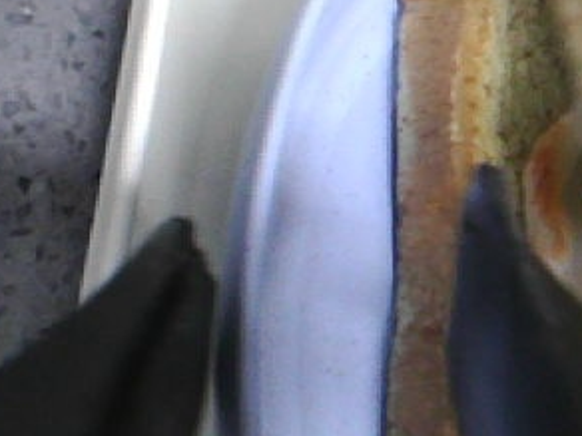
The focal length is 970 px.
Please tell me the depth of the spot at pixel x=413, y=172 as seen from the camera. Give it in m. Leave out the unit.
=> 0.171
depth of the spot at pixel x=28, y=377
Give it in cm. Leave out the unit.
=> 8.8
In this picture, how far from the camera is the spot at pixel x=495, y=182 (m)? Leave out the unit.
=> 0.127
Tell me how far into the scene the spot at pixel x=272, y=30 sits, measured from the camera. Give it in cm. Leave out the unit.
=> 18.1
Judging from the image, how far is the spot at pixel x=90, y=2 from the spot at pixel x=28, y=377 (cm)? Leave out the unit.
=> 8.7
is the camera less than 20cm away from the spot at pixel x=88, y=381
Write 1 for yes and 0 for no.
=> 1
